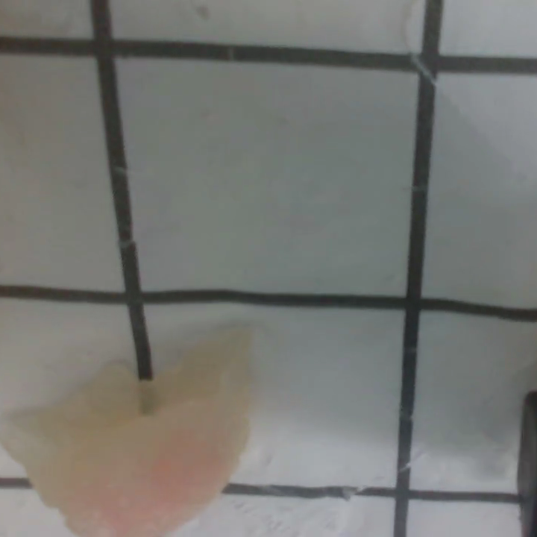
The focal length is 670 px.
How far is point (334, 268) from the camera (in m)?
0.12
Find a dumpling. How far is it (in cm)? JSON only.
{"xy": [129, 452], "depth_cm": 11.7}
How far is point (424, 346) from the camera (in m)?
0.12
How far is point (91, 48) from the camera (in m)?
0.10
